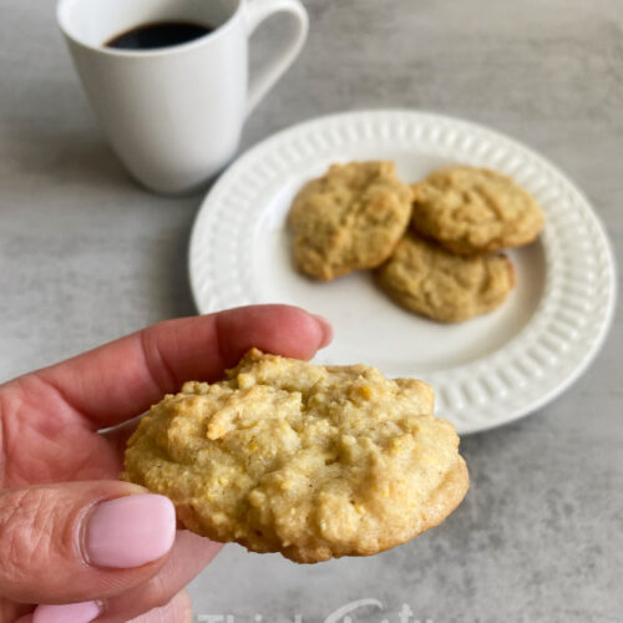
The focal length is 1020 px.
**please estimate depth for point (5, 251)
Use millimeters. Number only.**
487

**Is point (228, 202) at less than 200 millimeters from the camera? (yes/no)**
No

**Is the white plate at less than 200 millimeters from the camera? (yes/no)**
No

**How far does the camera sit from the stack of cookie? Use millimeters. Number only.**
467

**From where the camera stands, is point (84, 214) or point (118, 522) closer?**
point (118, 522)

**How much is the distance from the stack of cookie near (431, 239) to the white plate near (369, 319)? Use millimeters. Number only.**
50

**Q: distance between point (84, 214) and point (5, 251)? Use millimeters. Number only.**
41

